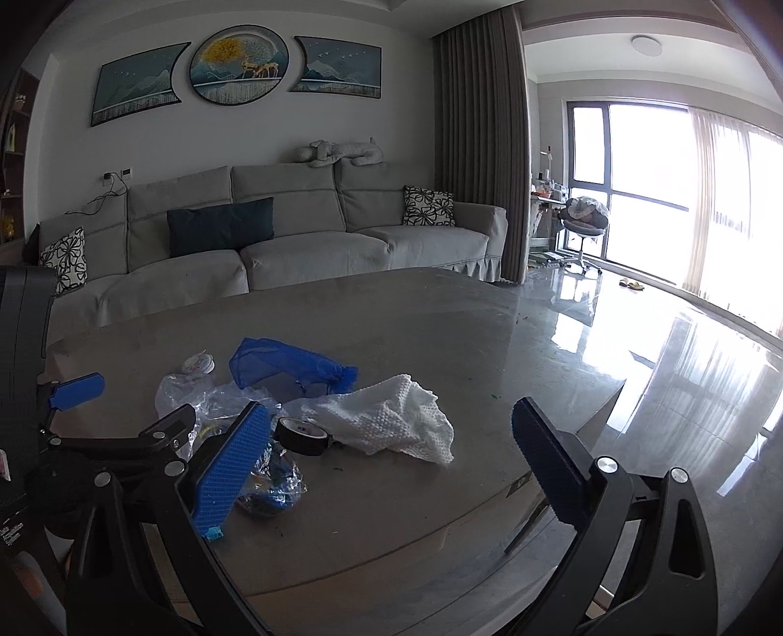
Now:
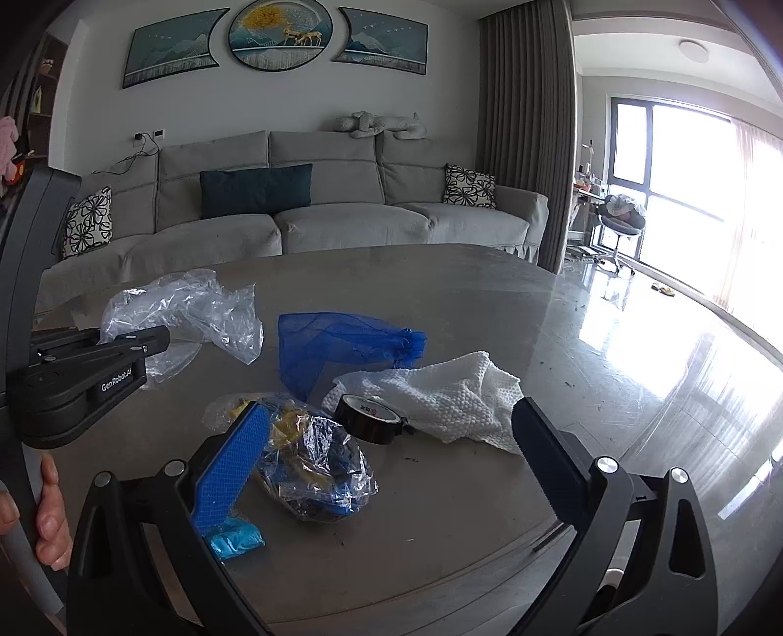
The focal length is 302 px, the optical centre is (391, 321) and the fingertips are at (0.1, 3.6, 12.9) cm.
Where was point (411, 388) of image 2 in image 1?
[340, 410]
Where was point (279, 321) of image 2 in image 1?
[237, 359]
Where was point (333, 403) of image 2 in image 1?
[275, 425]
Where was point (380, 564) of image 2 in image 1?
[311, 550]
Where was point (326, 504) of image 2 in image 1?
[265, 498]
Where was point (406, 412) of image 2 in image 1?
[334, 430]
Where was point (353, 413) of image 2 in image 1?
[287, 432]
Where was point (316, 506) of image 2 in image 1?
[258, 500]
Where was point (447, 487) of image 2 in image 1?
[368, 490]
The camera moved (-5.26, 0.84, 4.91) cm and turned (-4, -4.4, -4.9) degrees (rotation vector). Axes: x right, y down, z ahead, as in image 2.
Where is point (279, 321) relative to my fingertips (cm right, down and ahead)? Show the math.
Same point in image 1: (237, 359)
Lens distortion: too large to triangulate
Depth by eye ≈ 32.6 cm
Right of the camera ≈ -12.7 cm
Down from the camera ≈ 0.0 cm
From the fingertips = (right, down, depth) - fingertips = (-12.7, 0.0, 32.6) - (0.1, 3.6, 12.9) = (-12.8, -3.6, 19.7) cm
Is that point where the fingertips would close? no
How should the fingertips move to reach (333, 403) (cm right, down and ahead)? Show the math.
Same point in image 1: (275, 425)
Lens distortion: too large to triangulate
Depth by eye ≈ 24.8 cm
Right of the camera ≈ -4.9 cm
Down from the camera ≈ 7.0 cm
From the fingertips = (right, down, depth) - fingertips = (-4.9, 7.0, 24.8) - (0.1, 3.6, 12.9) = (-5.0, 3.4, 11.9) cm
Is that point where the fingertips would close? no
